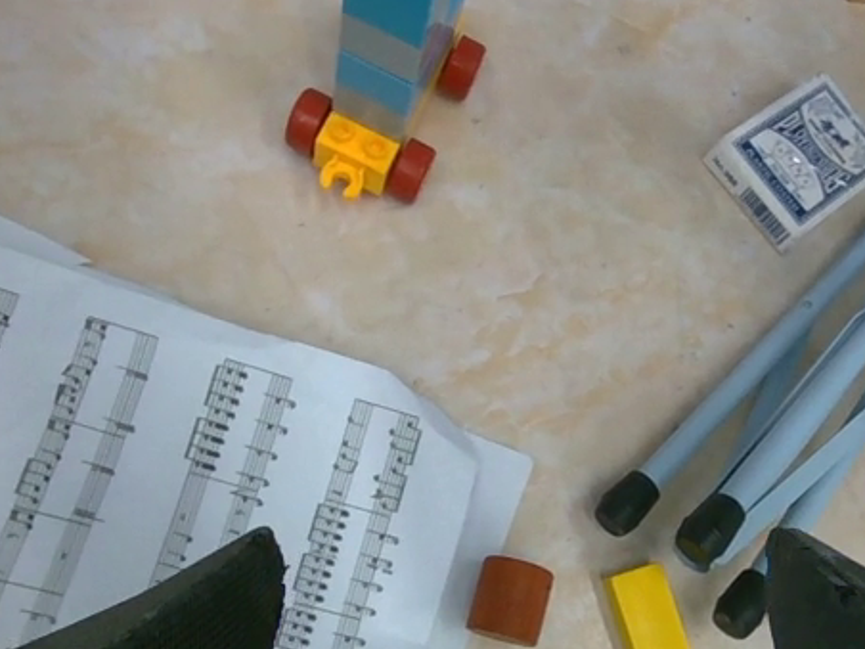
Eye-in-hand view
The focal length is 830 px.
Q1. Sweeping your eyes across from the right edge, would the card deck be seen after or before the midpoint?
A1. before

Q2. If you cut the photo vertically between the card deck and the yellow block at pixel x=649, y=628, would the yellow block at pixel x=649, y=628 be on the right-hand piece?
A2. no

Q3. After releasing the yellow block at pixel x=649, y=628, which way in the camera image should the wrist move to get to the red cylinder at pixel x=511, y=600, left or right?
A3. left

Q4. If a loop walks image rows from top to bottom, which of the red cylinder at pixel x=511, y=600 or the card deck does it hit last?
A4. the red cylinder

